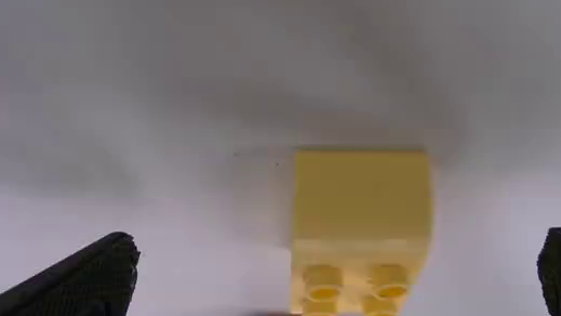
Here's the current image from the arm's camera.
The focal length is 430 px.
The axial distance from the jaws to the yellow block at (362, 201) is 0.8 centimeters.
